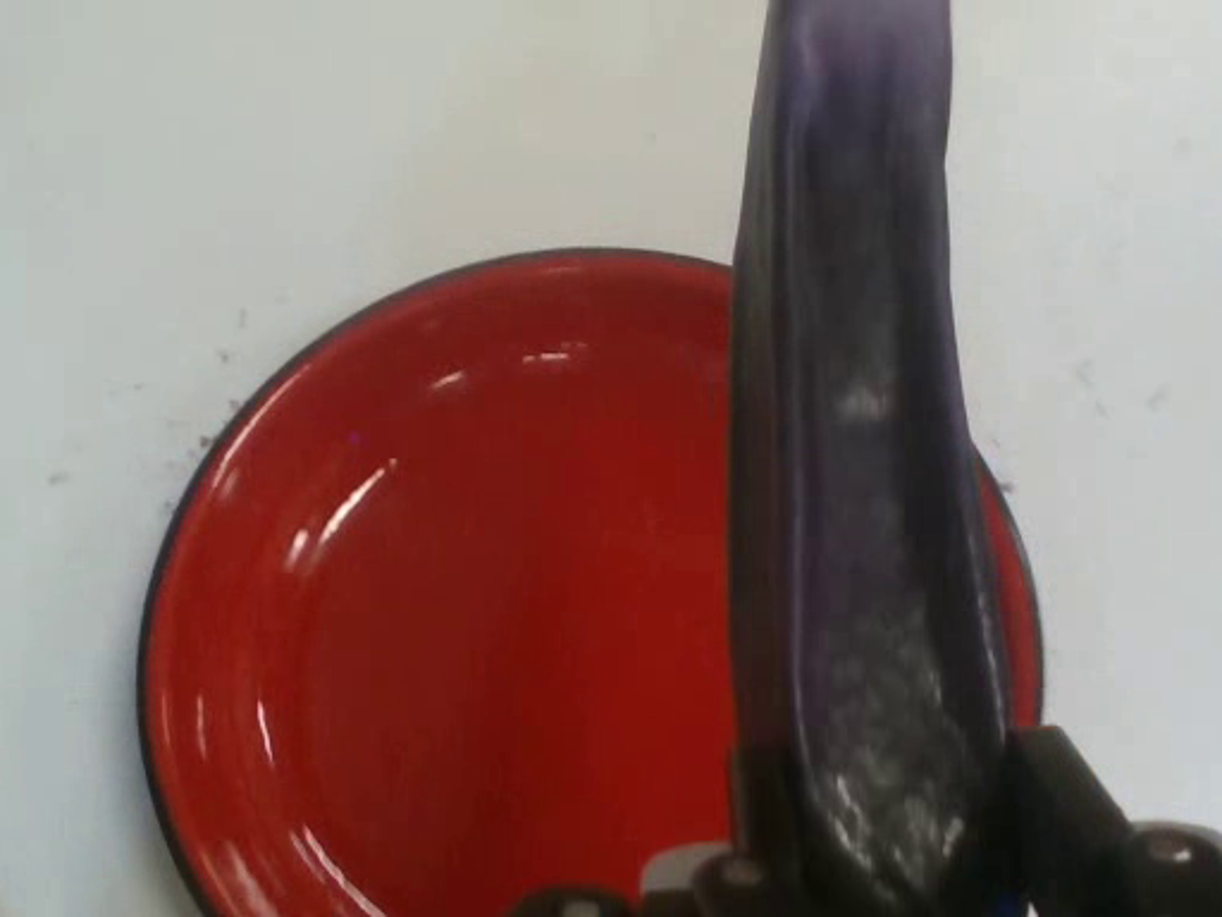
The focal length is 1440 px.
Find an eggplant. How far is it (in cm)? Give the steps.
Location: (867, 638)
Edge pixels: (730, 518), (978, 498)
Span in the image = √((978 − 730)² + (518 − 498)²) = 249 px
Actual span ≈ 3.4 cm
Depth = focal length × actual span ÷ span in the image = 1440 × 3.4 ÷ 249 = 19.7 cm
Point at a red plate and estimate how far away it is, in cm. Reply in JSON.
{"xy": [433, 657], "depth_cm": 41.8}
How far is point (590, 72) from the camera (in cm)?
48.7
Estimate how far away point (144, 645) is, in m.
0.386
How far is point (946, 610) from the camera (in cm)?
18.3
